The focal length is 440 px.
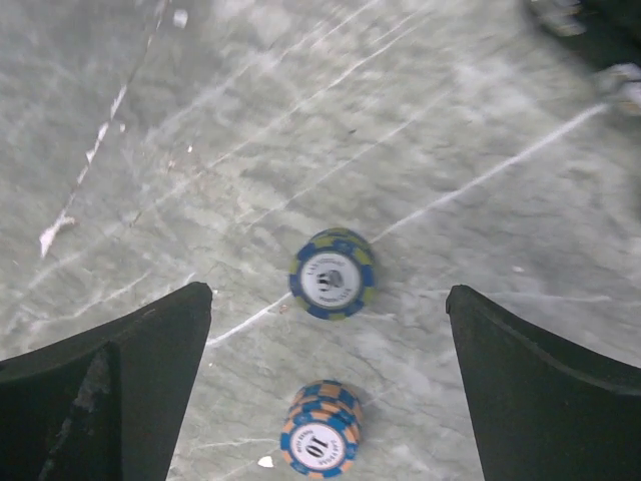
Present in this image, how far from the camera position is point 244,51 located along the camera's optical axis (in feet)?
0.68

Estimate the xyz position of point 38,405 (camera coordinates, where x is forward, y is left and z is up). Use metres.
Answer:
(0.070, 0.044, -0.026)

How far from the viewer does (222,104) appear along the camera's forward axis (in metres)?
0.21

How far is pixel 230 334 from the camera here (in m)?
0.24

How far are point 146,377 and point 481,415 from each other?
0.279ft

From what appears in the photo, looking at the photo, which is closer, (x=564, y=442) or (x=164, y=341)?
(x=564, y=442)

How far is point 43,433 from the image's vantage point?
2.80 inches

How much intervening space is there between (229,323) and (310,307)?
0.06 meters

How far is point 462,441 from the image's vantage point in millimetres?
236

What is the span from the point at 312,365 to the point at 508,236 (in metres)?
0.12

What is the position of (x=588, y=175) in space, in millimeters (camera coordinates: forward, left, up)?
(194, -124, 30)

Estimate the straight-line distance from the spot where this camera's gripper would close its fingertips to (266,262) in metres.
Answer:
0.09

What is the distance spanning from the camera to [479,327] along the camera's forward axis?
0.11 meters

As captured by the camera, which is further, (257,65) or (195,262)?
(195,262)

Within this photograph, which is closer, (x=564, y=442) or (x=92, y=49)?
(x=564, y=442)

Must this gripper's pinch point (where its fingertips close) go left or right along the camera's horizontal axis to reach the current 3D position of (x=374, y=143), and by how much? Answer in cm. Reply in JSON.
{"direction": "right", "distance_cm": 2.3}

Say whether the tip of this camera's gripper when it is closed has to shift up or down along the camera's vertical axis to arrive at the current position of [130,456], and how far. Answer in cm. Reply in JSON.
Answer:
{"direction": "down", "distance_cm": 3.0}

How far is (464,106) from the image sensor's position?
0.20 m

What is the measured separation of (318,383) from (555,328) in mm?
127

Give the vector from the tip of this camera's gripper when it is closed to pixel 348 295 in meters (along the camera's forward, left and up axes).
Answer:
(0.053, -0.010, -0.007)

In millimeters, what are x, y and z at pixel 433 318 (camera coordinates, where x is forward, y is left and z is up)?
(222, -58, -40)

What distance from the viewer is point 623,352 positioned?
21.0 cm

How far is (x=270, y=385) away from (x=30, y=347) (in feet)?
0.48

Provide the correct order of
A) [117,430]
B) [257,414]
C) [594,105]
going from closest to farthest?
[117,430]
[594,105]
[257,414]

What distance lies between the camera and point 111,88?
0.727ft

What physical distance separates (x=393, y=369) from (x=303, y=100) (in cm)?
14.6

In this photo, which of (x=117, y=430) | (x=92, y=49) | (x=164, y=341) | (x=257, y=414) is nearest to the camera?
(x=117, y=430)
